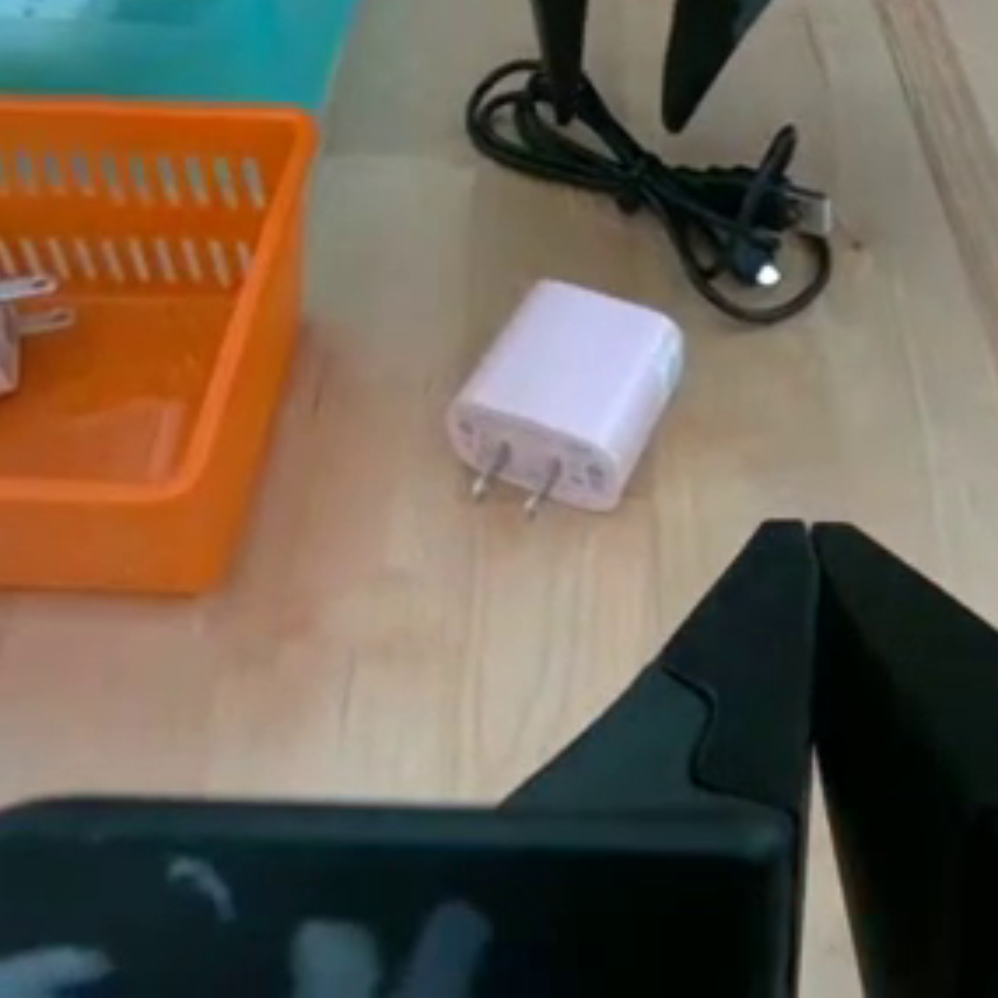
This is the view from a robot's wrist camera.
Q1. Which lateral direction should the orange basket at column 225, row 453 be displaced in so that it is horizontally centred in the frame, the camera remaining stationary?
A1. Right.

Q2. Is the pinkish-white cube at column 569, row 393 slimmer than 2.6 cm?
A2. Nope.

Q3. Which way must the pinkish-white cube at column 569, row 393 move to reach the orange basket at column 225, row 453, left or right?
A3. Left.

